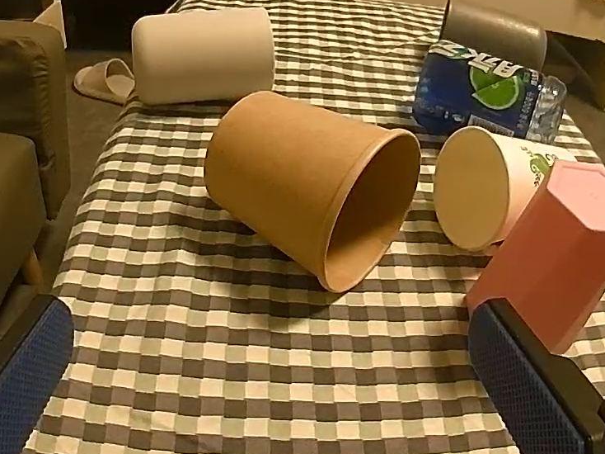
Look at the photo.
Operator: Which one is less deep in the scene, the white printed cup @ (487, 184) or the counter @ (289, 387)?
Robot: The counter.
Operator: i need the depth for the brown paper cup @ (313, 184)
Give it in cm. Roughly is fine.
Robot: 22 centimetres.
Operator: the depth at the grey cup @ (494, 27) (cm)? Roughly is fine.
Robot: 42 centimetres.
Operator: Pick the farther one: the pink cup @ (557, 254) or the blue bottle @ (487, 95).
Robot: The blue bottle.
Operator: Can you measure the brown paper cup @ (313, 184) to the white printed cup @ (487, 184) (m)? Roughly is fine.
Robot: 0.11 metres.
